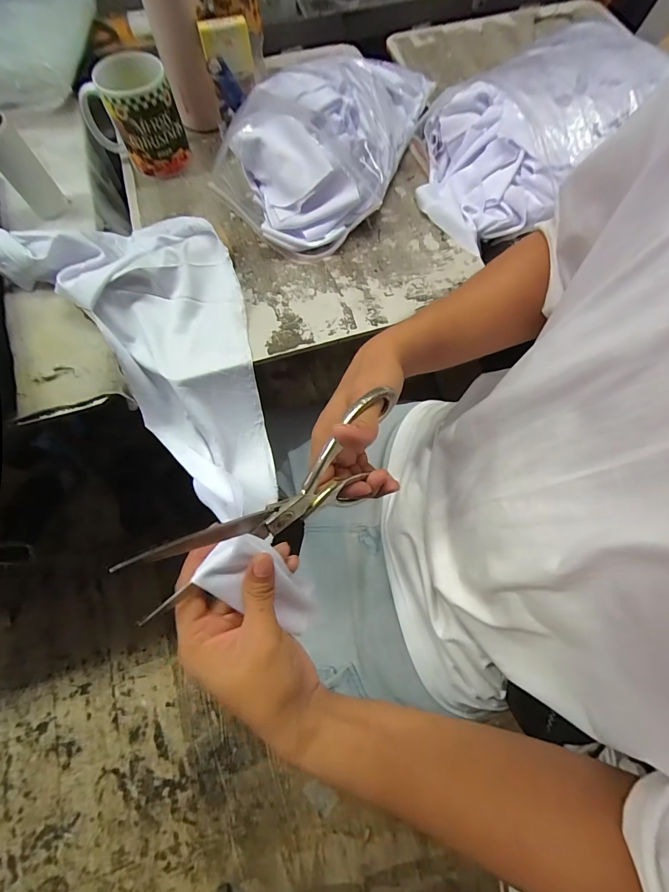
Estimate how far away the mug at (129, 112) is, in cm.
48.6
